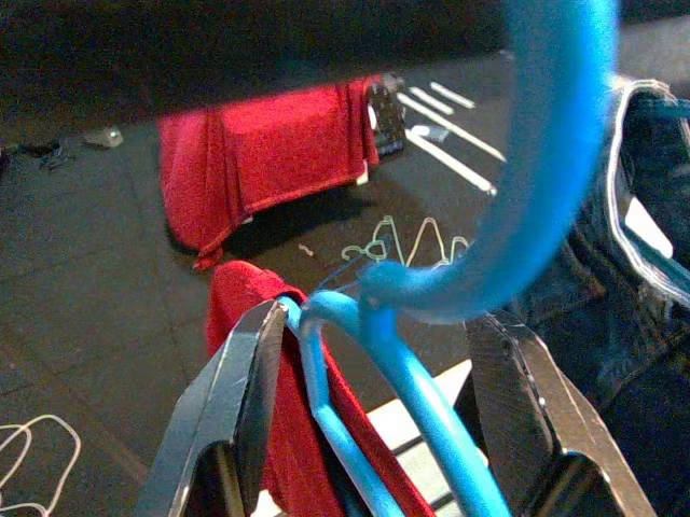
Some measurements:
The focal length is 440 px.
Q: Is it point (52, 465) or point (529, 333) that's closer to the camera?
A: point (529, 333)
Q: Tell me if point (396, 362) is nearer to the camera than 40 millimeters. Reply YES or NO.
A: NO
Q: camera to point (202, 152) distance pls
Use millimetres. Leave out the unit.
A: 1210
